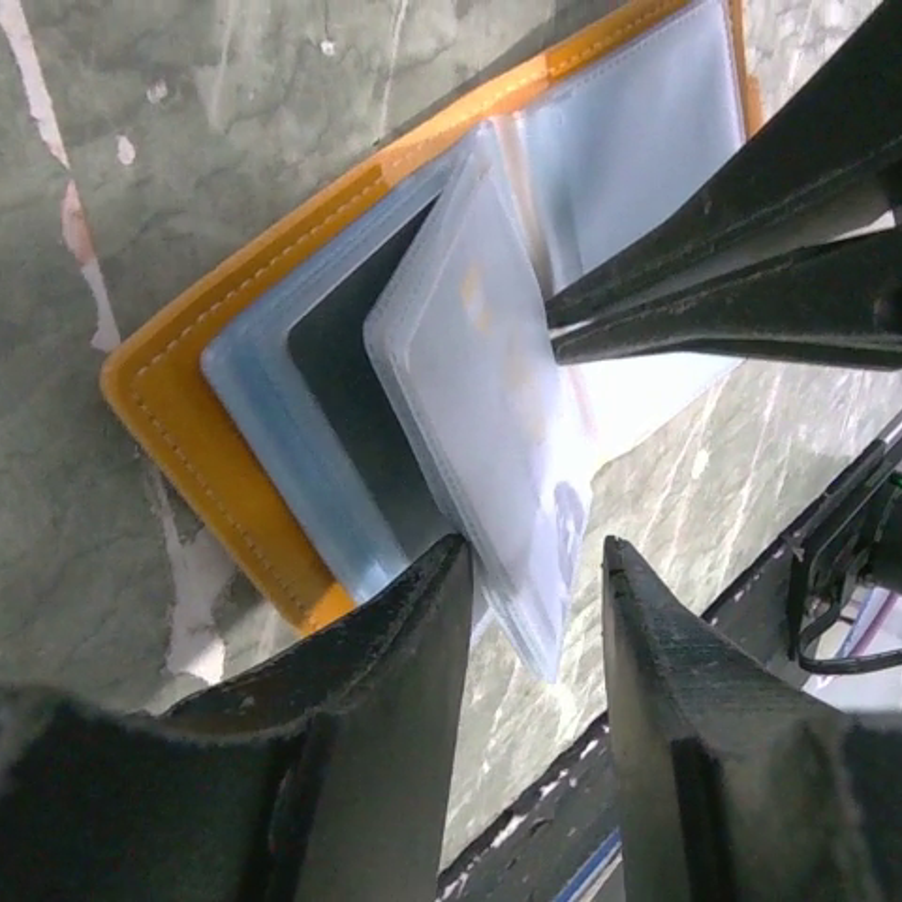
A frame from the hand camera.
is the orange cover at column 164, row 403 left of the jaws
True or false?
Answer:
True
How far does the orange cover at column 164, row 403 lie from the point of view of this shot (centimetres)? Roughly is fine. Leave out the unit.
Answer:
12
